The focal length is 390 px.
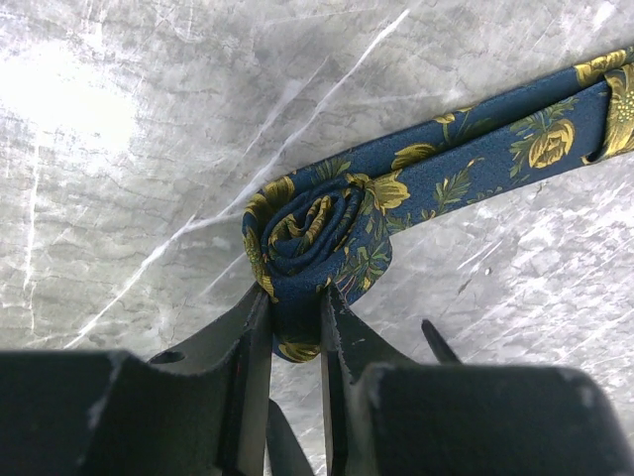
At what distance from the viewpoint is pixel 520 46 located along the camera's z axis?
0.167 meters

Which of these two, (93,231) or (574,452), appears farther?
(93,231)

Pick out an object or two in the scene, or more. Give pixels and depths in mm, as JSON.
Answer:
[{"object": "small roll", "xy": [317, 233], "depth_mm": 145}]

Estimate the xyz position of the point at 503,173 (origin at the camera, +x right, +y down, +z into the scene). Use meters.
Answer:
(0.087, -0.031, 0.179)

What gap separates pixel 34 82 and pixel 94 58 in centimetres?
2.2

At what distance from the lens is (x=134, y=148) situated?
14.8 centimetres

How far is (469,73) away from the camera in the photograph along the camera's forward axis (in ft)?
0.548

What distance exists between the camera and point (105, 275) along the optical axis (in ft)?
0.562

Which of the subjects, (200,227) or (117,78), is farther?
(200,227)

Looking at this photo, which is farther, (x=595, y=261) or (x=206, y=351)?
(x=595, y=261)

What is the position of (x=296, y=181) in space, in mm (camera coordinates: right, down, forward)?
(-8, -25, 166)

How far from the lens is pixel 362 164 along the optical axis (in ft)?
0.556

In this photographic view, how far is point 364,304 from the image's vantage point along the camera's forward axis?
0.220m

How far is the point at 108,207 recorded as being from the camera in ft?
0.514

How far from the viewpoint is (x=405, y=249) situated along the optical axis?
20.8 cm

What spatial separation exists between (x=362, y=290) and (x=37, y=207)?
13.3 cm

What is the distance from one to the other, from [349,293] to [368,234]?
0.082ft

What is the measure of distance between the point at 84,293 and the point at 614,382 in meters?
0.432
